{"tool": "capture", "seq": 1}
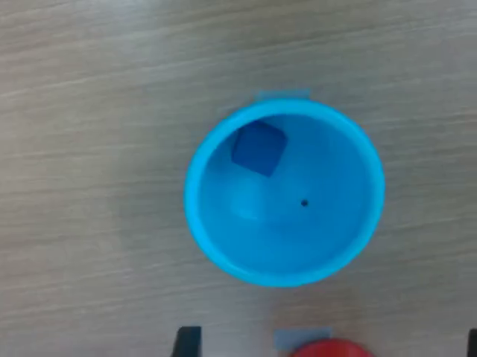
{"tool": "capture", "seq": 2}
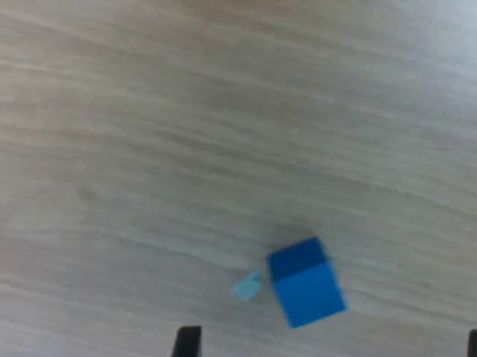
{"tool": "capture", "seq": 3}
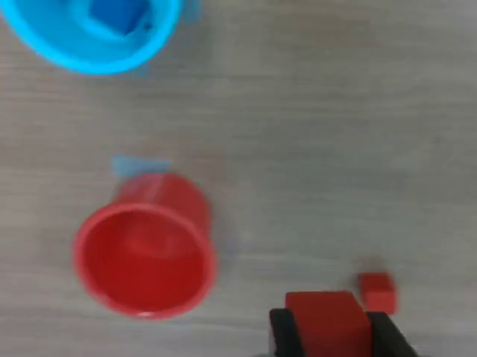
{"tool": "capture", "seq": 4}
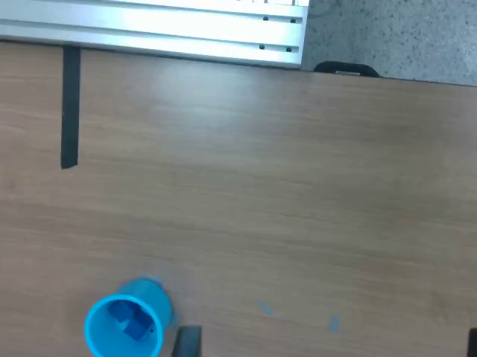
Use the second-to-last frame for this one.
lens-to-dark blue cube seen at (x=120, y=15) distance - 28.3 cm
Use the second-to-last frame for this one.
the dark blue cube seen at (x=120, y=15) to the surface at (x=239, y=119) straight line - 10.8 cm
